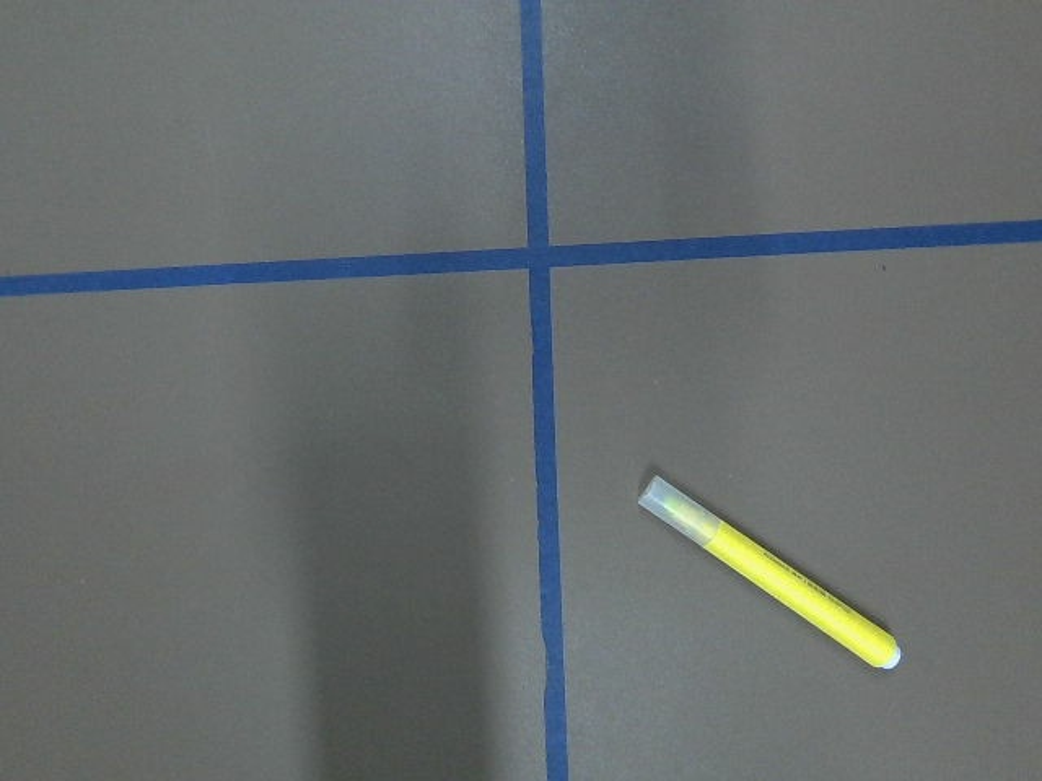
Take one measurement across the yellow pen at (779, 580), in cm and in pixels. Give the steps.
True size: about 13.6 cm
Edges: (647, 487), (897, 662)
Apparent size = sqrt((897 - 647)^2 + (662 - 487)^2) = 305 px
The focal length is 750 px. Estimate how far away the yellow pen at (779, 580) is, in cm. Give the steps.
Depth = focal length * true size / apparent size = 750 * 13.6 / 305 = 33.4 cm
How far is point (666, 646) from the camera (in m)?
0.353
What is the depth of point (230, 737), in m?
0.366
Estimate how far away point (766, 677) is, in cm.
35.0
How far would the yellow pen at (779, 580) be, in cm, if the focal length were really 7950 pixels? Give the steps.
Depth = focal length * true size / apparent size = 7950 * 13.6 / 305 = 354.5 cm
